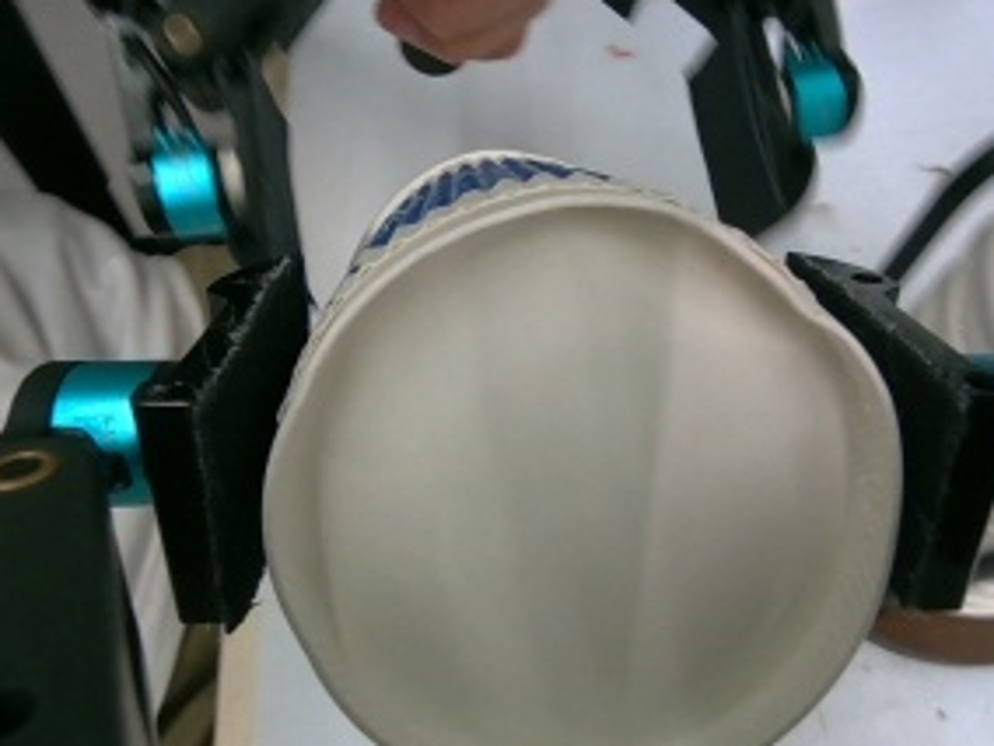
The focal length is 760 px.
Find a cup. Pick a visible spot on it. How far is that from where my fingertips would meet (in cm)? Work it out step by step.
Where the fingertips would meet: pixel (543, 393), depth ≈ 11.2 cm
Cup: pixel (579, 509), depth ≈ 7.6 cm
Forward = object depth - fingertip depth = 7.6 - 11.2 = -3.6 cm
Right of the fingertips ≈ 0.1 cm
Down from the fingertips ≈ 0.9 cm
Distance = √(forward² + right² + down²) = √((-3.6)² + 0.1² + 0.9²) = 3.7 cm
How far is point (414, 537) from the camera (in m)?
0.08
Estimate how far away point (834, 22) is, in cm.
13.7
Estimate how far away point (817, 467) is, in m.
0.08
